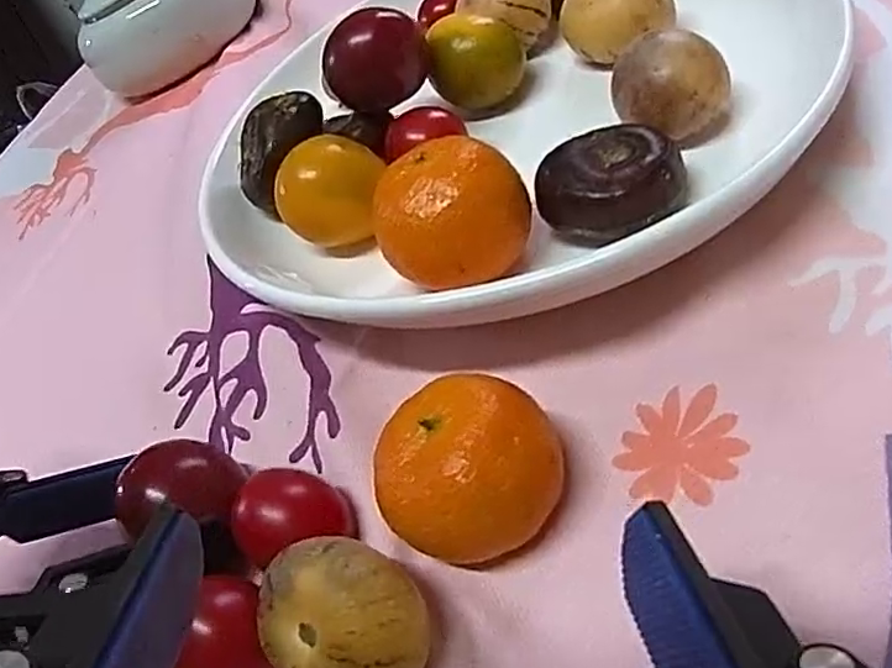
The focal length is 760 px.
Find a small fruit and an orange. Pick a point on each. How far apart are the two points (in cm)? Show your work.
Small fruit: pixel (347, 627), depth ~ 14.6 cm
Orange: pixel (471, 455), depth ~ 16.0 cm
Difference in the image plane ~ 4.3 cm
Depth difference = 16.0 - 14.6 = 1.4 cm
Straight-line distance = sqrt(difference in the image plane**2 + depth difference**2) = sqrt(4.3**2 + 1.4**2) = 4.5 cm
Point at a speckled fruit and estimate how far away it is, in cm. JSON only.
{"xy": [670, 82], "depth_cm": 21.4}
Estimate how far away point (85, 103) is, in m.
0.564
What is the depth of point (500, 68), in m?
0.272
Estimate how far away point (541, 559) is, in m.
0.168
